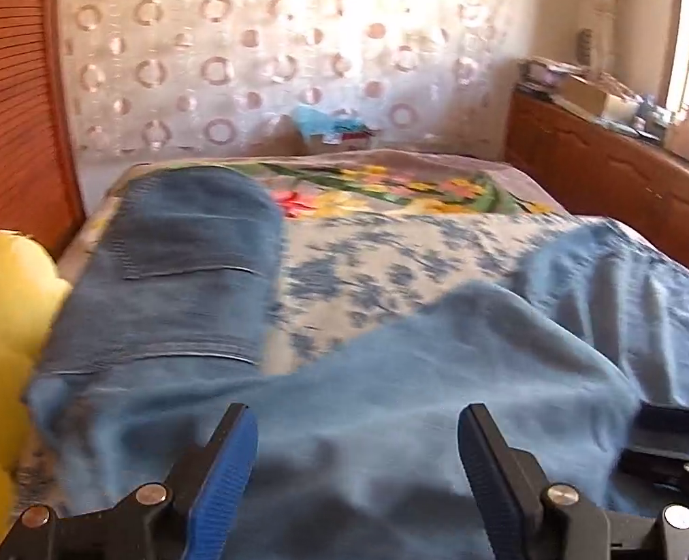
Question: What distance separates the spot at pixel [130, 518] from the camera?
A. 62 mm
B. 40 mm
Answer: A. 62 mm

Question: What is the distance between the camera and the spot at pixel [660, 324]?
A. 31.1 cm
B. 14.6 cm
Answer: A. 31.1 cm

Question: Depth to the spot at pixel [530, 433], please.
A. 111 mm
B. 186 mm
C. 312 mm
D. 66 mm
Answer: B. 186 mm

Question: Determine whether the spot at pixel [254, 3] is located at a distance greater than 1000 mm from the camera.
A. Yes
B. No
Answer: A. Yes

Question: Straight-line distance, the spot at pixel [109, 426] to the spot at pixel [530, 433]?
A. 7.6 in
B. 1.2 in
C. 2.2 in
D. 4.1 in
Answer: A. 7.6 in

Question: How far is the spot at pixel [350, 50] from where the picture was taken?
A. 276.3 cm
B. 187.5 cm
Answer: B. 187.5 cm

